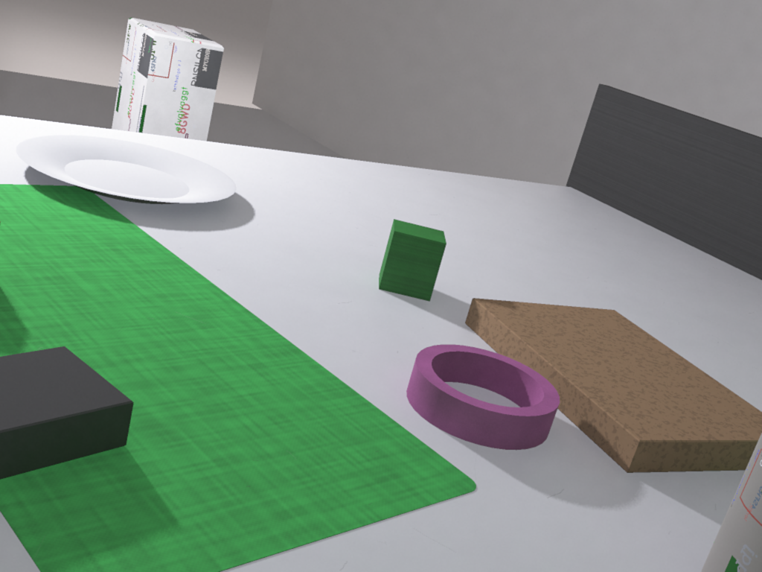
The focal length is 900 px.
> From the camera's point of view, how much farther is the spot at pixel (485, 7) than the box near (624, 386)? Round it.
323 cm
> From the camera's point of view, how much farther is the spot at pixel (503, 287) than the spot at pixel (59, 424)? Round it.
45 cm
> From the camera's point of view, how much farther is the block near (411, 260) than the spot at pixel (698, 449)? Round it.
18 cm
> Please tell me the depth of the spot at pixel (750, 430) as seen from the camera. Round it.
62 cm
> From this vantage point, how far off is the spot at pixel (640, 374)? Round it.
67 cm
> So how far away from us is the spot at pixel (580, 344) in this picture? Round it.
70 cm
